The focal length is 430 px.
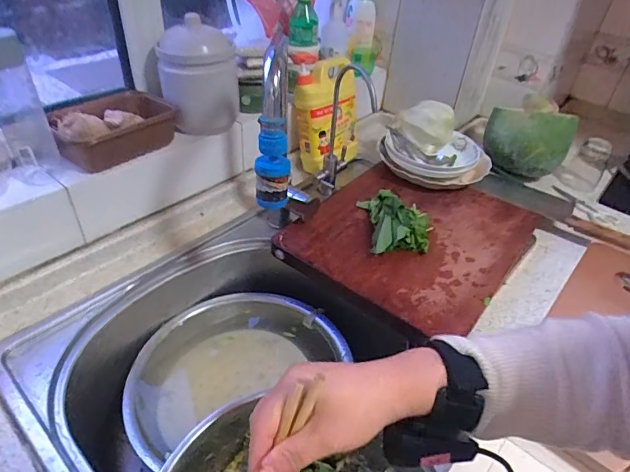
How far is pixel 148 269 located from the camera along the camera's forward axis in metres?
0.700

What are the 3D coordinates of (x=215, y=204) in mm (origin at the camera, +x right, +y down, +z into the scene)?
(-187, -60, 816)

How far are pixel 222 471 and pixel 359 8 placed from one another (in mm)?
903

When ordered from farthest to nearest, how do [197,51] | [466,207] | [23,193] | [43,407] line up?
[466,207] > [197,51] > [23,193] > [43,407]

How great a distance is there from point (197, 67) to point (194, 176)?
0.657ft

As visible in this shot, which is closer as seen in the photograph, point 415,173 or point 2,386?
point 2,386

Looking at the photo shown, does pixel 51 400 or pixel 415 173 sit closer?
pixel 51 400

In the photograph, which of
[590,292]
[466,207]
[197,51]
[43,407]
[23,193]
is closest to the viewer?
[43,407]

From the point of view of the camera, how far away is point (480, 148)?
3.069 ft

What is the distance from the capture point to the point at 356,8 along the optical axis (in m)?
0.929

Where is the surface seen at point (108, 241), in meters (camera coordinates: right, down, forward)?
(-0.332, 0.010, 0.696)

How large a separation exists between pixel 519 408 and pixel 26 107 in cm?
65.6

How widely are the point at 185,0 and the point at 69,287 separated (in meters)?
0.591

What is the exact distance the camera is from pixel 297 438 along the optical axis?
289 mm

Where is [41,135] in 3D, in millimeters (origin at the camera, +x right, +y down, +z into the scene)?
(-381, -140, 601)

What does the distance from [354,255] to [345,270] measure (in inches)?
1.56

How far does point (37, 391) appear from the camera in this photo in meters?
0.527

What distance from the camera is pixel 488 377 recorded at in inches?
11.81

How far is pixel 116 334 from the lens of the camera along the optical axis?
701mm

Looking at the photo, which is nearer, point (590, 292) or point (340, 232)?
point (340, 232)

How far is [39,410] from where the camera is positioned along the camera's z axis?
509mm

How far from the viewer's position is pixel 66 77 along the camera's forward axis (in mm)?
705

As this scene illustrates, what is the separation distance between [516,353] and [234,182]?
0.636 metres
